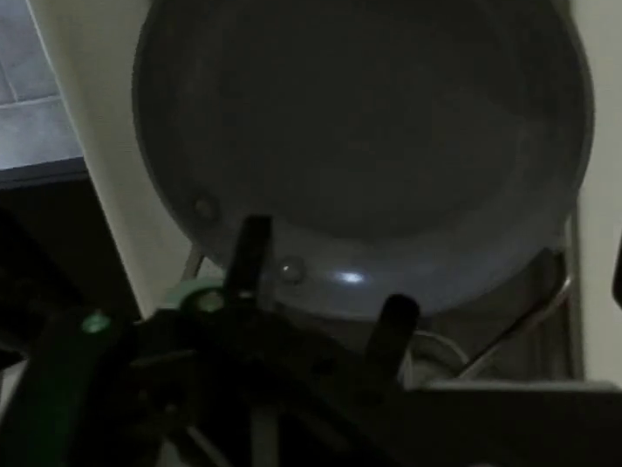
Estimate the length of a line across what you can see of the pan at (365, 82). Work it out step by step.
Actual size ≈ 20.3 cm
Edge pixels: (135, 121), (590, 82)
Size in pixels = sqrt((590 - 135)^2 + (121 - 82)^2) = 457 px
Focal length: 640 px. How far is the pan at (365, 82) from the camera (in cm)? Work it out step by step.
Distance from the camera = focal length * actual size / size in pixels = 640 * 20.3 / 457 = 28.4 cm
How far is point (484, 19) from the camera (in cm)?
28.2
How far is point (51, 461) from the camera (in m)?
0.076
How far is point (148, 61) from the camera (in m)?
0.288
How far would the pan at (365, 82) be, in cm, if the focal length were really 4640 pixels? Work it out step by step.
Distance from the camera = focal length * actual size / size in pixels = 4640 * 20.3 / 457 = 206.1 cm
